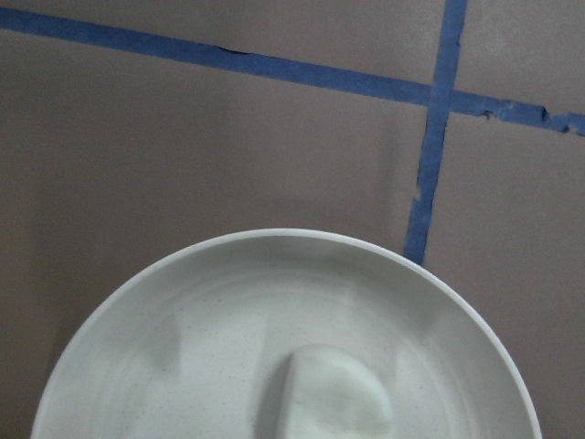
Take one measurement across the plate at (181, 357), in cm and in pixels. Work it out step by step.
True span ≈ 16.0 cm
Opposite edges: (77, 333), (493, 333)
Span in the image = 493 − 77 = 416 px
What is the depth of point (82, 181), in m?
0.192
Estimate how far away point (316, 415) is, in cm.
18.2
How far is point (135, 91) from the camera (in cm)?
19.3
